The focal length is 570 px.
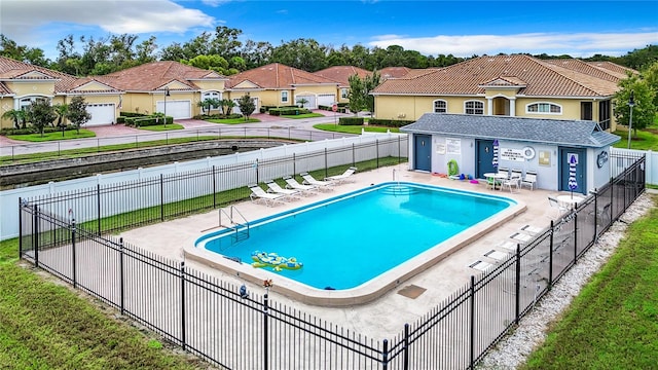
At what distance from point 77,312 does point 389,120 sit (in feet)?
128

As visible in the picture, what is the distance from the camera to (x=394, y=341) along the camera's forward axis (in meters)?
9.40

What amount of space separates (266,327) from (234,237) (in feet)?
30.6

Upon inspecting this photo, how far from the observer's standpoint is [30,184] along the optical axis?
1192 inches

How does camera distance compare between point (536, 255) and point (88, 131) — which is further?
point (88, 131)

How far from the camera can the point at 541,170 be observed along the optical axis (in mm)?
23375

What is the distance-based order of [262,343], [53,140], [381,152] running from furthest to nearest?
[53,140]
[381,152]
[262,343]

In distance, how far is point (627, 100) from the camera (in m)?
33.7

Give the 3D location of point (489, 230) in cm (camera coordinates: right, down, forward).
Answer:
(489, 139, 1738)

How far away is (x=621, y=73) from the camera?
54812 mm

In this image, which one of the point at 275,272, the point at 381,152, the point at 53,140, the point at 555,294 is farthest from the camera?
the point at 53,140

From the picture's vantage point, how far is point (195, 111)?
58188mm

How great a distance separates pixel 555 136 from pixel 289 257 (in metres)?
12.8

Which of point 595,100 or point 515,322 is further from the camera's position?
point 595,100

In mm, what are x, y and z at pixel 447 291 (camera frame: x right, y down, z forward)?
(2610, 2339, 12570)

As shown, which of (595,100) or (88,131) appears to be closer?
(595,100)

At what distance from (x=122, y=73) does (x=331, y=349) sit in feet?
198

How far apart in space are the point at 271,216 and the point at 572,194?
10.6 metres

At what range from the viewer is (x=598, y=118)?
36156mm

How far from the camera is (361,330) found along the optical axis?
10.6 m

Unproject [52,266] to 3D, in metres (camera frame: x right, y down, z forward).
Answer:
(-6.72, 1.99, 13.92)

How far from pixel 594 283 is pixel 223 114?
50449 millimetres

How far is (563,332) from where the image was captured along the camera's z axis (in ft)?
33.7
